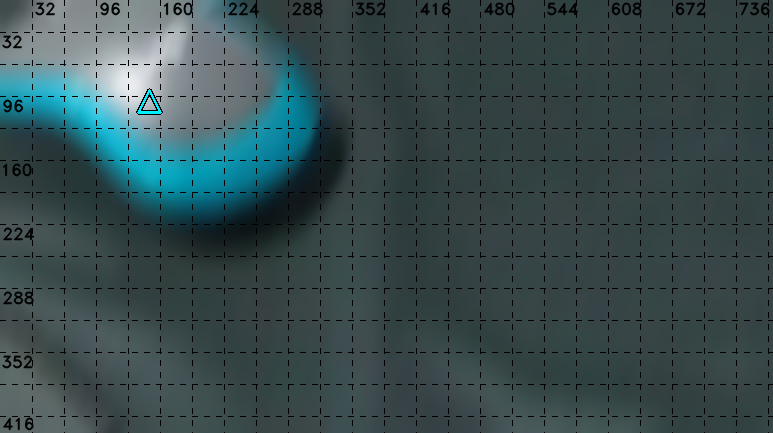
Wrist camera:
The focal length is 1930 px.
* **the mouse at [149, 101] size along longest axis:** 8.2 cm
